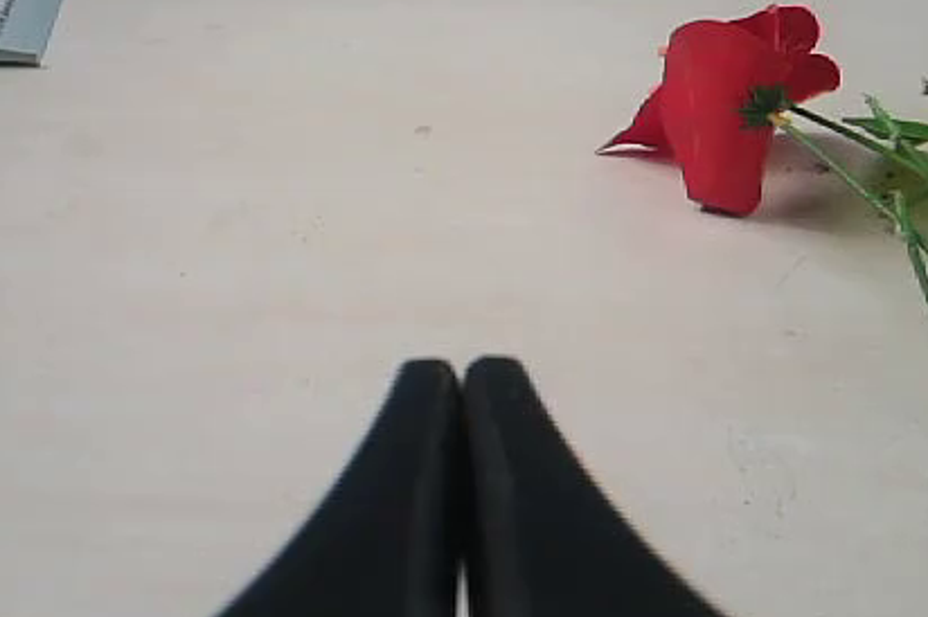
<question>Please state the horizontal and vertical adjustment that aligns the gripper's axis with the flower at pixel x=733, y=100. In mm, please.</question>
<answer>right 110 / down 62</answer>
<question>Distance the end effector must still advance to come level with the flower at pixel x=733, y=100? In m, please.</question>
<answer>0.311</answer>
